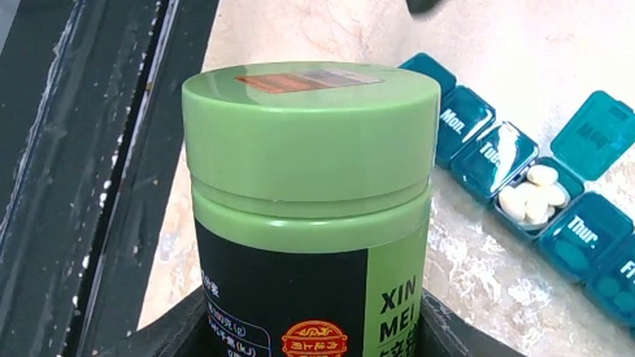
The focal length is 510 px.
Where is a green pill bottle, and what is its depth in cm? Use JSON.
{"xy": [311, 153], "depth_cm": 8.0}
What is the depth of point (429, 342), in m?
0.11
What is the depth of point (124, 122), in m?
0.33
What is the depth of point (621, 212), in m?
0.24
